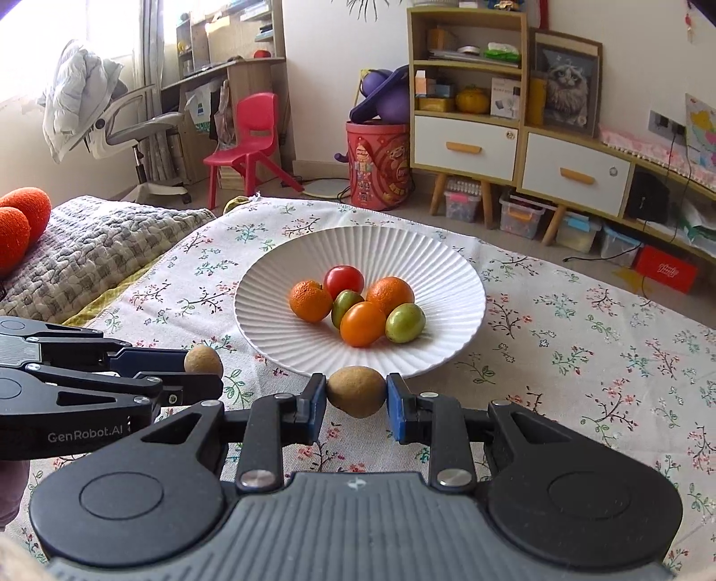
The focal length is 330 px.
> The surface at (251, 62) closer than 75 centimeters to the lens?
No
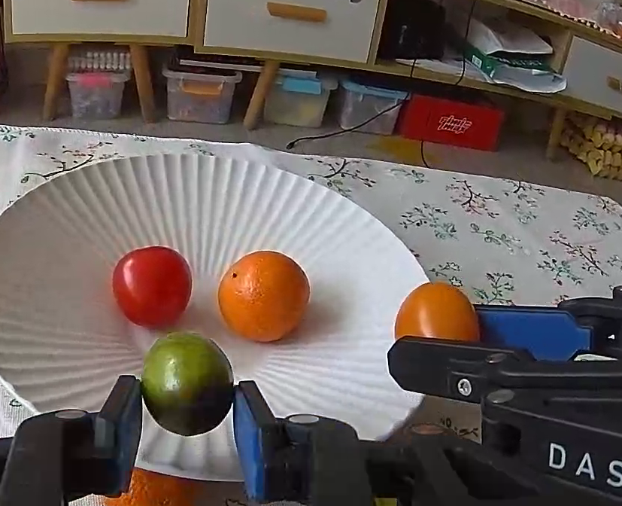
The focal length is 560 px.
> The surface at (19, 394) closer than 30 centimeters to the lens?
Yes
